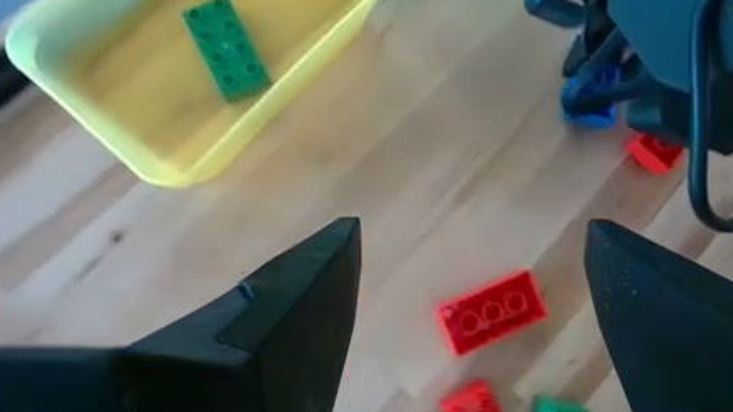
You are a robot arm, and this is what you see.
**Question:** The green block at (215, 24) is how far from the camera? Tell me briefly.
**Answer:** Close to 347 mm.

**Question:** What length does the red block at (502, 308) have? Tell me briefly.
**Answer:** 64 mm end to end.

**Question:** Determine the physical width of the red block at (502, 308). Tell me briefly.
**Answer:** I'd say 32 mm.

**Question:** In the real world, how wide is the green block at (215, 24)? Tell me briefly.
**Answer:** 30 mm

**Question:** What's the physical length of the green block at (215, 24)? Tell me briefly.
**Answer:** Maybe 65 mm.

